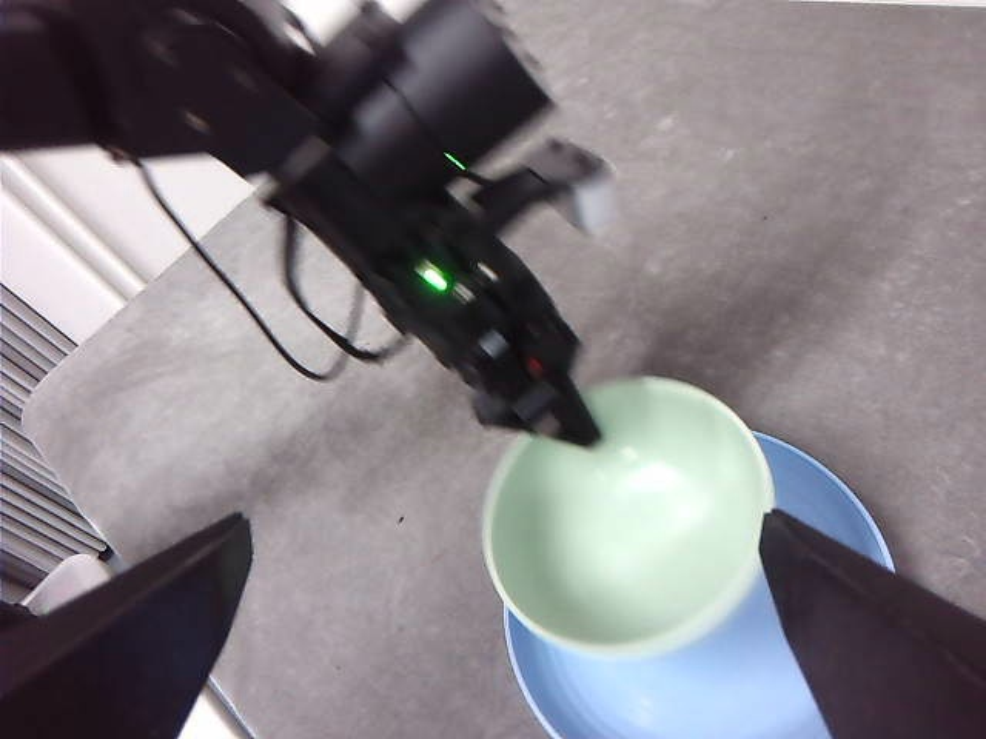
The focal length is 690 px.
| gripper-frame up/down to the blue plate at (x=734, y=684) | Down by 20.3 cm. |
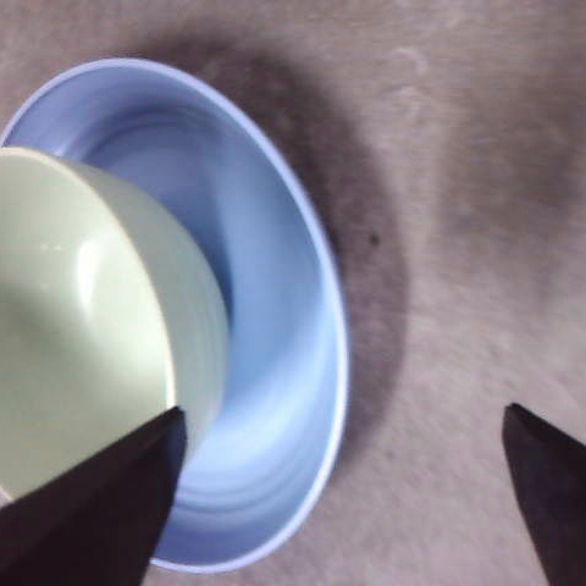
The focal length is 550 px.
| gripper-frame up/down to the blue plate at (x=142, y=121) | Up by 5.5 cm. |
